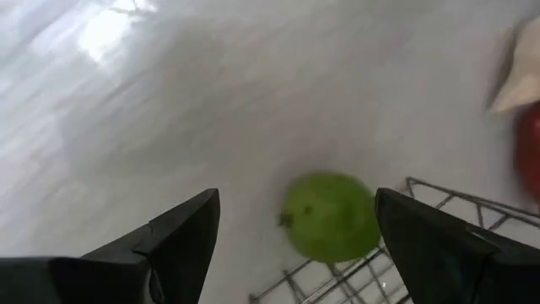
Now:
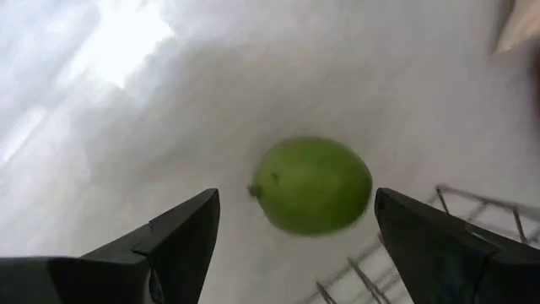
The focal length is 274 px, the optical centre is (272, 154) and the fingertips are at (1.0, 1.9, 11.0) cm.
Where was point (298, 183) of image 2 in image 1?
[327, 216]
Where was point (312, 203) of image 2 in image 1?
[337, 235]
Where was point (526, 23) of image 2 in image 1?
[516, 92]
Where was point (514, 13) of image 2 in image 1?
[509, 81]
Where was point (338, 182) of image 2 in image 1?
[363, 217]
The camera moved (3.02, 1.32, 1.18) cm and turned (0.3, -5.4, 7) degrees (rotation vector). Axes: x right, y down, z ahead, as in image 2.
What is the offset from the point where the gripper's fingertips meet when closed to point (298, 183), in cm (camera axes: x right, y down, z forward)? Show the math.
In image 1: (327, 216)
Lens distortion: small
Without the rotation = (327, 216) rotated by (-0.3, 5.4, -7) degrees = (362, 210)
Disparity in x = 362 - 298 = 64 px
Pixels from centre = 362 - 272 = 90 px
Depth = (focal length * move right - pixels from centre * move ahead) / disparity = (274 * 3.02 - 90 * 1.18) / 64 = (827.48 - 106.2) / 64 = 721.28 / 64 = 11.3 cm
Right of the camera = (x - centre x) * depth / focal length = (298 - 272) * 11.3 / 274 = 1.1 cm
Down from the camera = (y - centre y) * depth / focal length = (183 - 154) * 11.3 / 274 = 1.2 cm
Offset = (right, down, depth) - fingertips = (1.1, 1.2, 11.3) - (1.0, 1.9, 11.0) = (0.1, -0.7, 0.3) cm
If I closed now, would that point be between the fingertips? maybe
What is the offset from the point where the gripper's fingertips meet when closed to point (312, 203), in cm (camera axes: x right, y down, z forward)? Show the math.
In image 1: (337, 235)
Lens distortion: small
Without the rotation = (337, 235) rotated by (-0.3, 5.4, -7) degrees = (375, 229)
Disparity in x = 375 - 312 = 63 px
Pixels from centre = 375 - 272 = 103 px
Depth = (focal length * move right - pixels from centre * move ahead) / disparity = (274 * 3.02 - 103 * 1.18) / 63 = (827.48 - 121.54) / 63 = 705.94 / 63 = 11.2 cm
Right of the camera = (x - centre x) * depth / focal length = (312 - 272) * 11.2 / 274 = 1.6 cm
Down from the camera = (y - centre y) * depth / focal length = (203 - 154) * 11.2 / 274 = 2.0 cm
Offset = (right, down, depth) - fingertips = (1.6, 2.0, 11.2) - (1.0, 1.9, 11.0) = (0.6, 0.1, 0.2) cm
If I closed now, would that point be between the fingertips? yes
